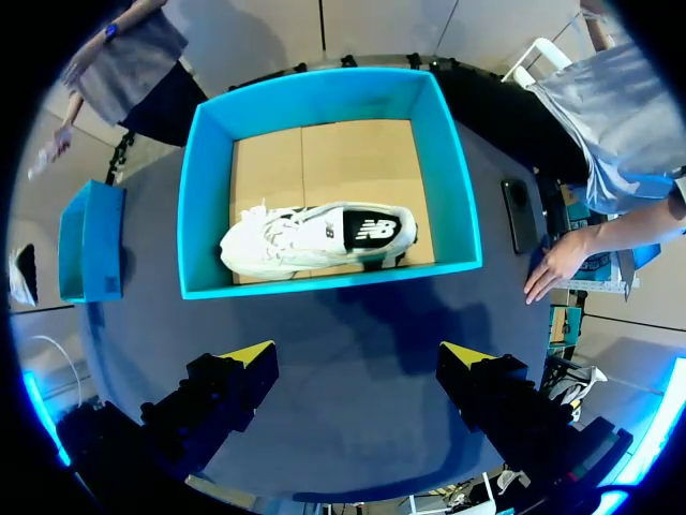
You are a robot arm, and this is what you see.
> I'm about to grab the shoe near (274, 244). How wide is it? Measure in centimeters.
approx. 7.7 centimeters
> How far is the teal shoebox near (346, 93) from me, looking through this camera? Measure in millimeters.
approx. 287 millimeters
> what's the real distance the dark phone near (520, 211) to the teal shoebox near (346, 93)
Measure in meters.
approx. 0.408 meters
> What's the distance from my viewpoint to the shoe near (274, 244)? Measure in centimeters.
approx. 27.4 centimeters
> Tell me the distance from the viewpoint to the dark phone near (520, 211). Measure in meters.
approx. 0.380 meters
